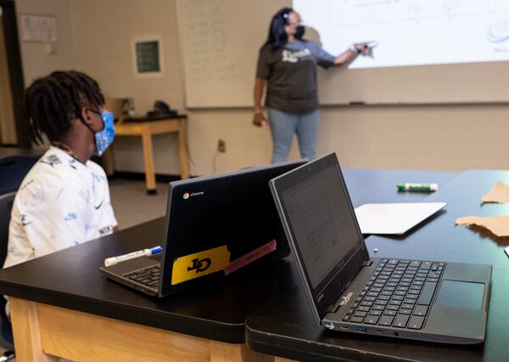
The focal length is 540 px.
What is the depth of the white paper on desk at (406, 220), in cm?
138.0
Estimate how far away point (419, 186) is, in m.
1.718
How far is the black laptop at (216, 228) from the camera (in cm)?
97.3
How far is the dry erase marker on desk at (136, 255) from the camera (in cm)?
113.7
